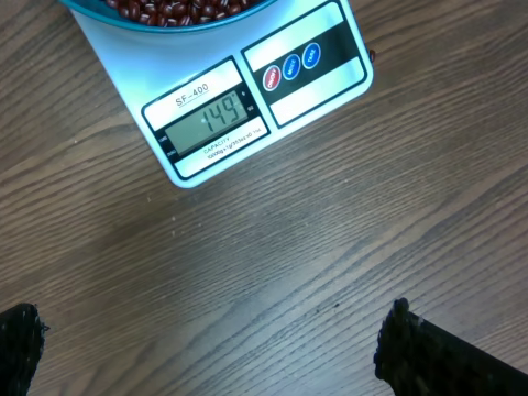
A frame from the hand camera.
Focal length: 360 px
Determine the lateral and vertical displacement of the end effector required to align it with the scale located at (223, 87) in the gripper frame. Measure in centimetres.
right 0 cm / up 4 cm
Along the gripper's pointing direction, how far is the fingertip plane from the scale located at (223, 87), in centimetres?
17 cm
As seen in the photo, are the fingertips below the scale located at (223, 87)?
yes
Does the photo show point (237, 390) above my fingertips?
no
